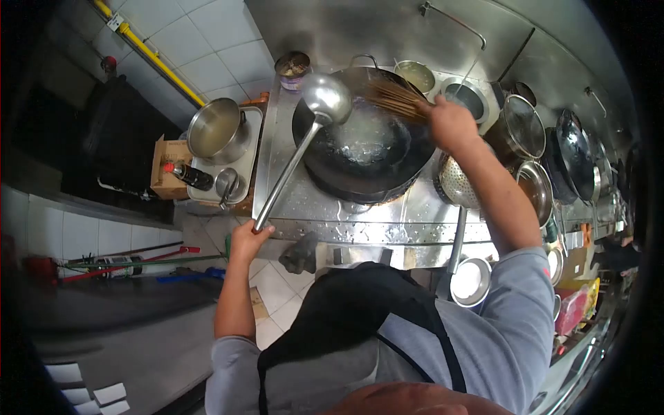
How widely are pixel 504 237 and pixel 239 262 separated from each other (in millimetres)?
526

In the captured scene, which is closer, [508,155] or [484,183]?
[484,183]

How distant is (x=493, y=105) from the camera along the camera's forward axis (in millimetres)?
673

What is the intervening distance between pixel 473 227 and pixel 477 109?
542 mm

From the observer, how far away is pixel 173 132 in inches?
45.39

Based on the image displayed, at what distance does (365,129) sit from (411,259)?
0.458 meters

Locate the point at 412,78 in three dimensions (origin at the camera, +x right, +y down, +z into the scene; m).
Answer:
(0.347, -0.461, 0.678)

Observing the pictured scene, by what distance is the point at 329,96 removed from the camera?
0.408 meters

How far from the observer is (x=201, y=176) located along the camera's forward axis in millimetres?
807

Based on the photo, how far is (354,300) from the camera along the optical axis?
0.316 m

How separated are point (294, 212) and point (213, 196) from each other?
15.65 inches

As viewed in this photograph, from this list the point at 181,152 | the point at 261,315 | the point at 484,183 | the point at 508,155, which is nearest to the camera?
the point at 484,183

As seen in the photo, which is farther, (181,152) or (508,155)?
(181,152)

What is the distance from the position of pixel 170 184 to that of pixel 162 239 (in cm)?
81.0

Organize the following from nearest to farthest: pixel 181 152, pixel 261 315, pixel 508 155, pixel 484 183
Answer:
pixel 484 183
pixel 508 155
pixel 181 152
pixel 261 315

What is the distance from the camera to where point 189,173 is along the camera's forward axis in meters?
0.700

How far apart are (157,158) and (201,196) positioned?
1.080 ft

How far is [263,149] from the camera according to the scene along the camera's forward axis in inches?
31.28

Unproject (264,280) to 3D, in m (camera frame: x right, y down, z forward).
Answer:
(-0.425, 0.607, 1.425)

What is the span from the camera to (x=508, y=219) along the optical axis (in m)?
0.235

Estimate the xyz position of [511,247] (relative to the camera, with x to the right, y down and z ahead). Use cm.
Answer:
(30.8, 8.2, 23.6)

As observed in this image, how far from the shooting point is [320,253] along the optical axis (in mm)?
667

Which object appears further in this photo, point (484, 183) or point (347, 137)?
point (347, 137)
